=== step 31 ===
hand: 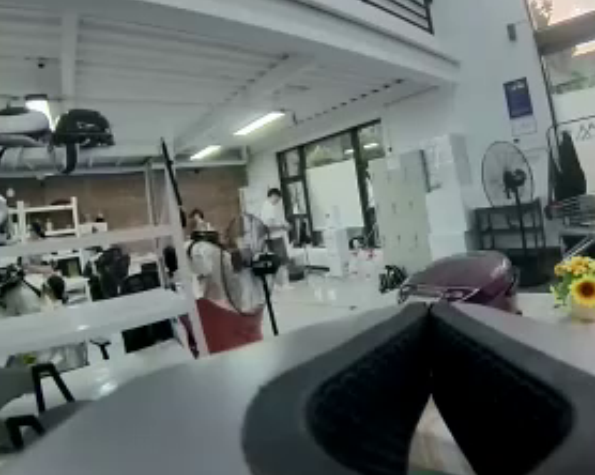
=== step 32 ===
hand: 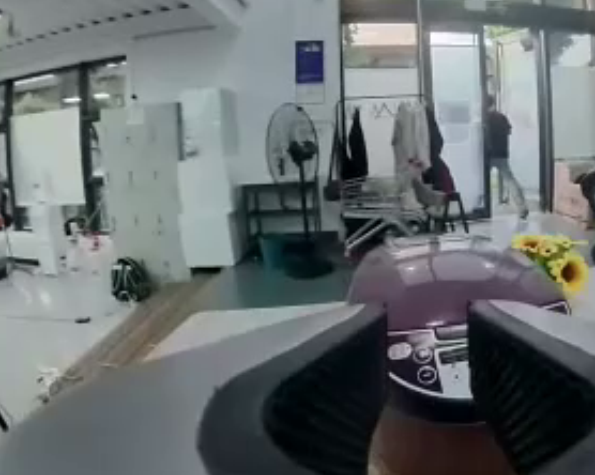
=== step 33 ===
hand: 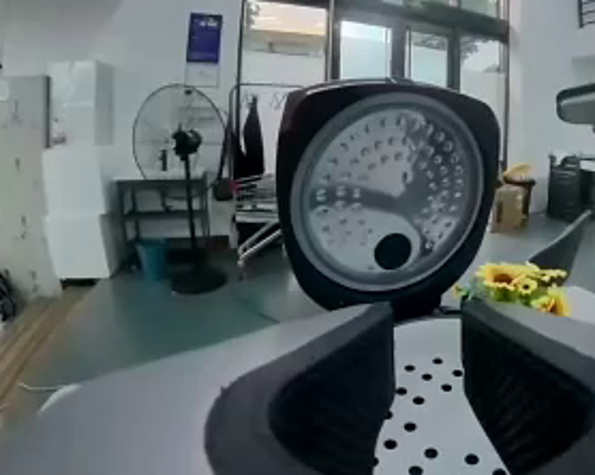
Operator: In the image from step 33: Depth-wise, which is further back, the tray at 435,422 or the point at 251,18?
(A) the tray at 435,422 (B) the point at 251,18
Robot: B
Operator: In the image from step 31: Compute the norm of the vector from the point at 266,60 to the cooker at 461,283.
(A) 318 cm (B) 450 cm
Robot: A
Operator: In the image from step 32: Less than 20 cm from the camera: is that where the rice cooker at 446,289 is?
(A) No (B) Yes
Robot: A
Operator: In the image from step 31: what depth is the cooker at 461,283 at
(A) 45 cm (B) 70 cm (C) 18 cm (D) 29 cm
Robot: B
